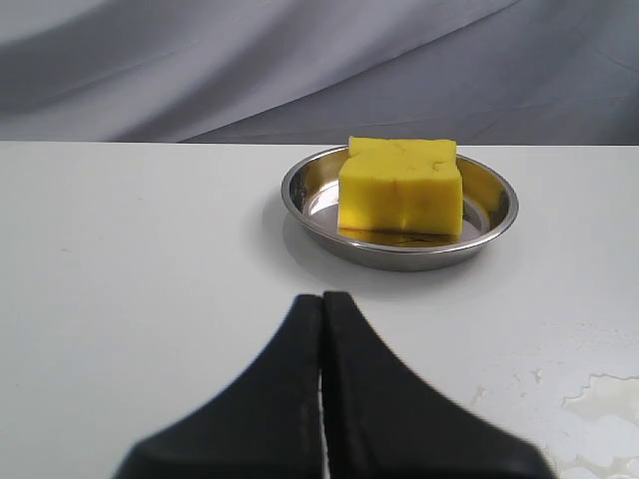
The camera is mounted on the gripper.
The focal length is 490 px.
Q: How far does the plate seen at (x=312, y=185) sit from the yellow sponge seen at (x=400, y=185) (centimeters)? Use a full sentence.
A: The Euclidean distance from the yellow sponge seen at (x=400, y=185) to the plate seen at (x=312, y=185) measures 11.8 centimeters.
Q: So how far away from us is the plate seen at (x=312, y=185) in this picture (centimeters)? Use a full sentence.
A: The estimated depth of the plate seen at (x=312, y=185) from the camera is 53.8 centimeters.
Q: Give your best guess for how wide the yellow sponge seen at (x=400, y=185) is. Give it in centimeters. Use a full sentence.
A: In reality, the yellow sponge seen at (x=400, y=185) is 11.2 centimeters wide.
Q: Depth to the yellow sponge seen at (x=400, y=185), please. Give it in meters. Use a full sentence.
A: Relative to the camera, the yellow sponge seen at (x=400, y=185) sits at a depth of 0.455 meters.
